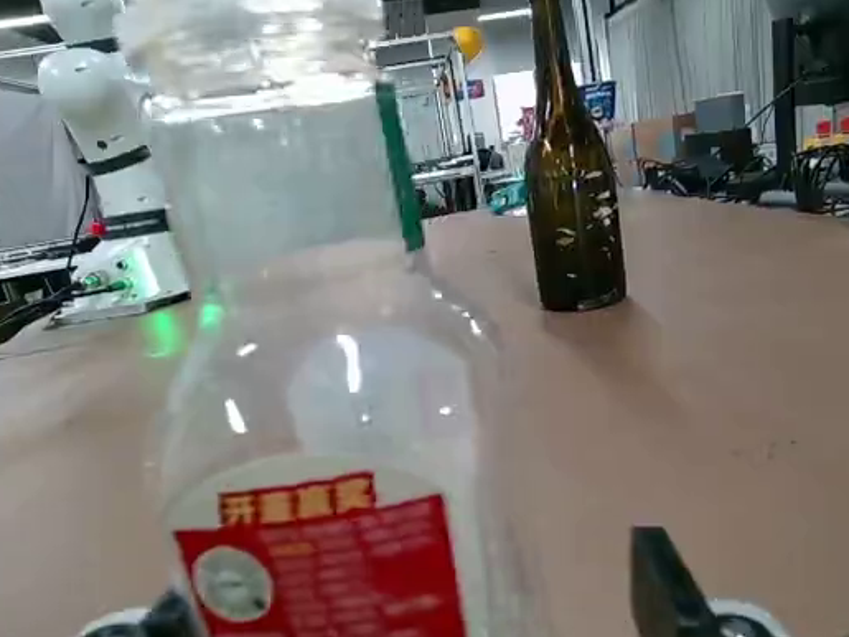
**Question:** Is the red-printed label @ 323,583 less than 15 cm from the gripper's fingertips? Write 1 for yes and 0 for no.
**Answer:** 1

